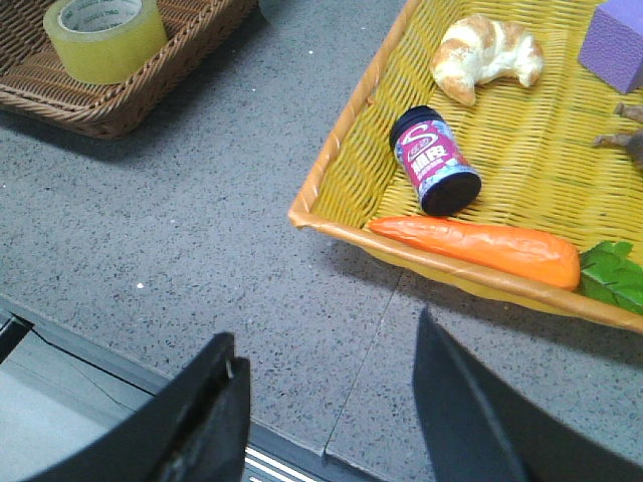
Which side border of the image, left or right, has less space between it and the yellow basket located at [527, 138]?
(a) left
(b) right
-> b
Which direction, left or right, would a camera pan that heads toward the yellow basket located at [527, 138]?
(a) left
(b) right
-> b
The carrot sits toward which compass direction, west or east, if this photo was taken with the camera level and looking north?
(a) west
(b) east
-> b
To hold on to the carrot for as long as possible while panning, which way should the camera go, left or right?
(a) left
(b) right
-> b
